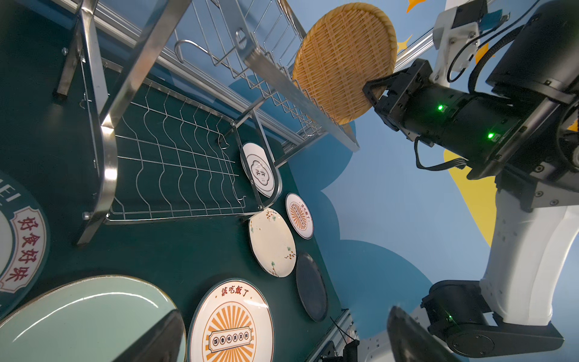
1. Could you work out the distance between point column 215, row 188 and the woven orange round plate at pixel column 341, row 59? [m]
0.357
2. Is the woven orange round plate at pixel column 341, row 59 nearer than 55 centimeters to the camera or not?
Yes
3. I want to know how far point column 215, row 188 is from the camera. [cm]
48.0
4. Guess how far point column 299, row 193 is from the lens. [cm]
90.4
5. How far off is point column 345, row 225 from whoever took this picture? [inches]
31.7
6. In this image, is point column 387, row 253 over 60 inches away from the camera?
No
